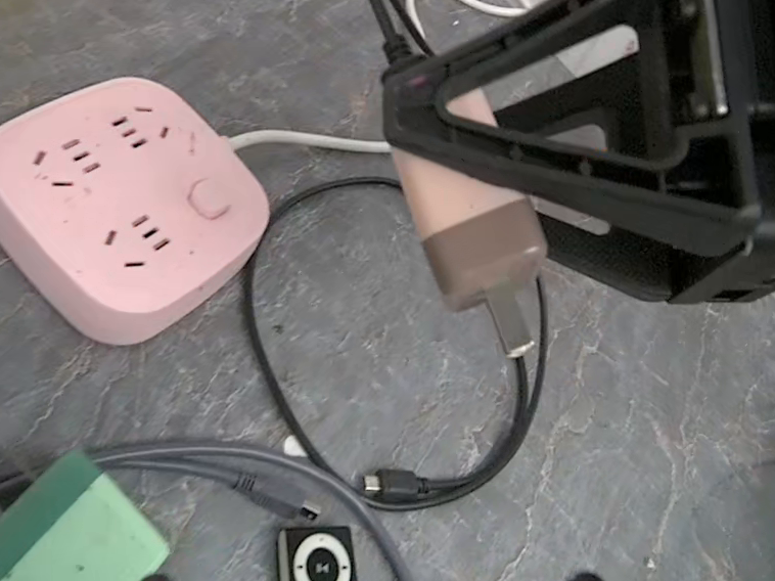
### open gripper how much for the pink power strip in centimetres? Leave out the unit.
10.2

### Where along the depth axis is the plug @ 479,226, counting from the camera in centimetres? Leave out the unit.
15.7

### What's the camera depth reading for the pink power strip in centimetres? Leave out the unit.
27.9

